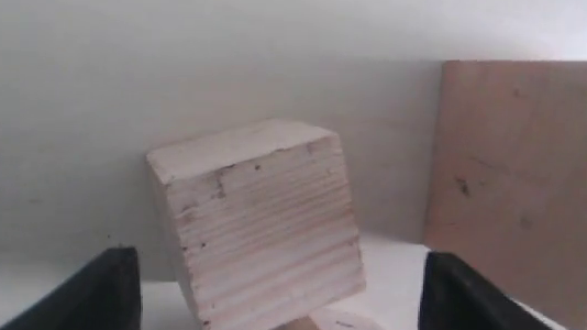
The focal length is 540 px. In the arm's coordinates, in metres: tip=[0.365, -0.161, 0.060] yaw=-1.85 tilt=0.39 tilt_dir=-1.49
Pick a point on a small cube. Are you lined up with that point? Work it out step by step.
Small cube: pixel (255, 200)
Spot straight below the gripper: (248, 240)
Gap right in the picture ≈ 0.003 m
Gap up in the picture ≈ 0.010 m
Picture right, in the arm's axes = (cos(yaw), sin(yaw)) = (cos(-1.85), sin(-1.85)) = (-0.276, -0.961)
Picture up, in the arm's axes = (-sin(yaw), cos(yaw)) = (0.961, -0.276)
Move = gap right * picture right + gap up * picture up = 0.003 * (-0.276, -0.961) + 0.010 * (0.961, -0.276) = (0.009, -0.006) m
Target = tip + move = (0.365, -0.161) + (0.009, -0.006) = (0.374, -0.167) m
Distance to move = sqrt(0.009^2 + (-0.006)^2) = 0.011 m
Lined up (within 0.02 m)? 0.011 < 0.02, so yes
